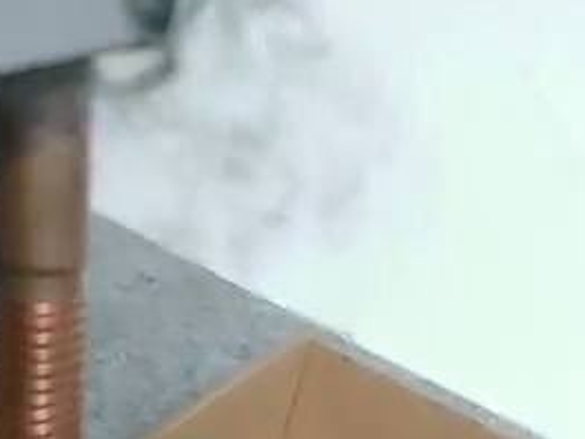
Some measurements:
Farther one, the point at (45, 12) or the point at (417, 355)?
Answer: The point at (417, 355).
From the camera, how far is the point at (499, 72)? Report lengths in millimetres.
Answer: Approx. 454 millimetres.
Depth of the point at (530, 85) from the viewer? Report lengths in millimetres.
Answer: Approx. 450 millimetres.
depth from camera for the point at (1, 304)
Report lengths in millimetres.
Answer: Approx. 94 millimetres.
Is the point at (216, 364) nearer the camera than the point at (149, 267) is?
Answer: Yes.
